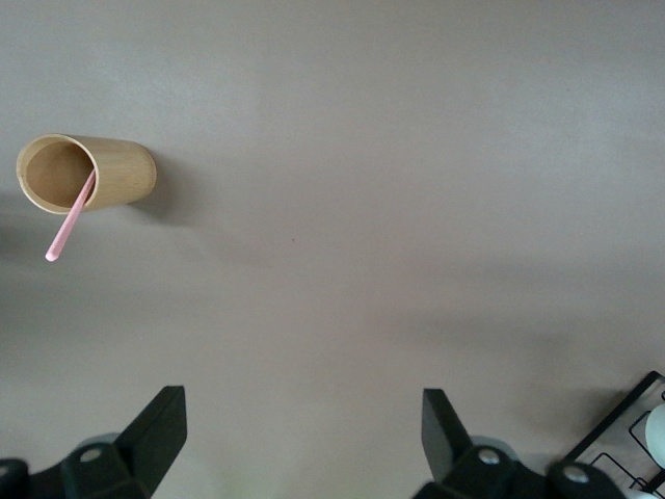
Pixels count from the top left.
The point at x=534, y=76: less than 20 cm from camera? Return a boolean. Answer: false
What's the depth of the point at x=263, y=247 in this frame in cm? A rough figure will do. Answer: 54
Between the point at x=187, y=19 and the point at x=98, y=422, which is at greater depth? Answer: point at x=98, y=422
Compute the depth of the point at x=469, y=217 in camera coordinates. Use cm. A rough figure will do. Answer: 52
